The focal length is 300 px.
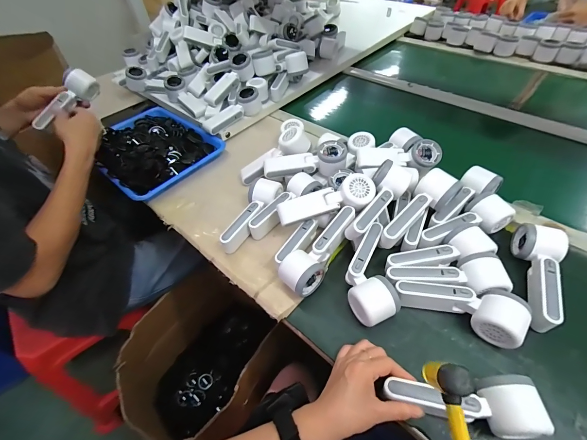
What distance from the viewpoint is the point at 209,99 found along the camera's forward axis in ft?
2.542

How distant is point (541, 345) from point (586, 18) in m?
1.430

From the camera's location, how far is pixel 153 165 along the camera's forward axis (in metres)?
0.658

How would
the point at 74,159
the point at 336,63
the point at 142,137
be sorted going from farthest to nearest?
the point at 336,63 → the point at 142,137 → the point at 74,159

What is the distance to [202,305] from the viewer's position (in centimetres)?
93.5

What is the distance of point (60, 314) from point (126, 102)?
80.6 cm

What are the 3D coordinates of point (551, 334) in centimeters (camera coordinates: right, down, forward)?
(35.4, 15.7, 42.8)

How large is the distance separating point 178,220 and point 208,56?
58.3 cm

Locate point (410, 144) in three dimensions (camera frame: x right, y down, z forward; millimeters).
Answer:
(245, -159, 637)

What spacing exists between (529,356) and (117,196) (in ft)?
3.109

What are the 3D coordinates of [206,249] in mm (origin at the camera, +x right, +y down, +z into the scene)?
(-163, 55, 555)

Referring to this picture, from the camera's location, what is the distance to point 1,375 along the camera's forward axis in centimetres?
97.9

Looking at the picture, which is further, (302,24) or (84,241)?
(302,24)

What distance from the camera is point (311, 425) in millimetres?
343

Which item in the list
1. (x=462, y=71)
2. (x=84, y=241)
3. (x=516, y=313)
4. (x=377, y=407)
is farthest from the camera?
(x=462, y=71)

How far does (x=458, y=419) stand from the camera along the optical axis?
0.257 m

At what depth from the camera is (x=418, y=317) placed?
443 millimetres

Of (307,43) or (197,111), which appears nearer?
(197,111)

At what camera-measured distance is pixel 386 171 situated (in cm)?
51.6

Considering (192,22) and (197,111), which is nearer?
(197,111)

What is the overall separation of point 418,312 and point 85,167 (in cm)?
62.8

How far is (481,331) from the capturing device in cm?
41.3

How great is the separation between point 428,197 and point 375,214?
9.7 cm
